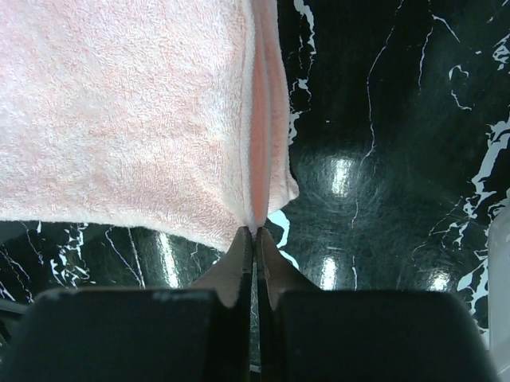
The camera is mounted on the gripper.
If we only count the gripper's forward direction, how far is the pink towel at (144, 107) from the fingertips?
0.075 m.

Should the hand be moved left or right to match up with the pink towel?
Pretty sure it's left.

